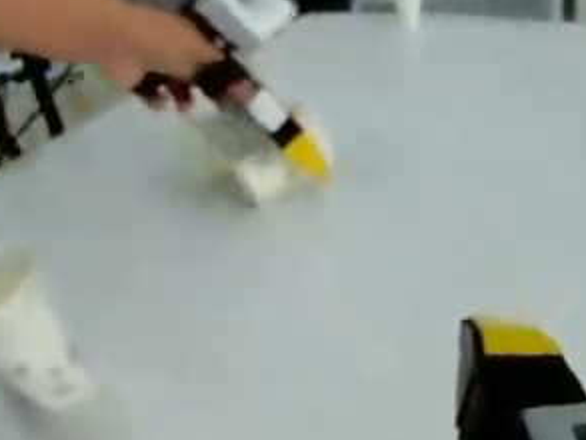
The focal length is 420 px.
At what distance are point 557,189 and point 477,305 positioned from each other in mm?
165

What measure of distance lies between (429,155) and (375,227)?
0.422 ft

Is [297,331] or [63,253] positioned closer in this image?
[297,331]

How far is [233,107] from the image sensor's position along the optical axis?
327mm

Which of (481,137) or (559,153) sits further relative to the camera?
(481,137)

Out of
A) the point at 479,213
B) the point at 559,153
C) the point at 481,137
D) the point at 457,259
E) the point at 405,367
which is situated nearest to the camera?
the point at 405,367

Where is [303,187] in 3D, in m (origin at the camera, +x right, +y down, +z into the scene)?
(0.010, -0.032, 0.420)

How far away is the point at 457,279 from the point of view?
29.2 centimetres

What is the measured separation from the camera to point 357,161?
444mm

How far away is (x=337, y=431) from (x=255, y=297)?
12.3cm

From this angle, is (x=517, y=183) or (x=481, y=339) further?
(x=517, y=183)

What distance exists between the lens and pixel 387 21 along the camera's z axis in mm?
958

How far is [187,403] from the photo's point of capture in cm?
23.9

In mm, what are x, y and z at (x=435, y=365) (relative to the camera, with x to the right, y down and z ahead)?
(88, 90, 240)

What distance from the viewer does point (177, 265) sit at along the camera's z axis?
1.142 feet

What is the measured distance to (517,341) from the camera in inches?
3.79

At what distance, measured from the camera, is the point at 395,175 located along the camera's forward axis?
1.349ft

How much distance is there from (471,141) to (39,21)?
16.86 inches

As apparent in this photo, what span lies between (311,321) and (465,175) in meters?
0.217

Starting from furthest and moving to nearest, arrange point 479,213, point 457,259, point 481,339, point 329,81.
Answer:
point 329,81 > point 479,213 > point 457,259 > point 481,339

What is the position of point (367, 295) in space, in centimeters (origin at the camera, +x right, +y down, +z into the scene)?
(5.3, 5.4, 29.5)

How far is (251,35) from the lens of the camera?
12.44 inches

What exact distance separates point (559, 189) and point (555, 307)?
0.473 feet
